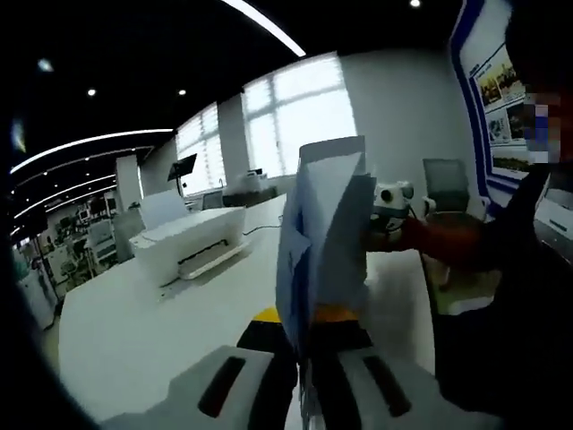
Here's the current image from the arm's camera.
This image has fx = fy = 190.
(1) Guess how far point (224, 279) is from the lens. (Unit: m)
Solution: 0.47 m.
(2) how far away is the white printer at (188, 243) from the camera in this shot
(Unit: m)
Solution: 0.51 m.
(3) Point (339, 63) and the grey chair at (444, 184): which of them is farther from the lens?
Solution: Point (339, 63).
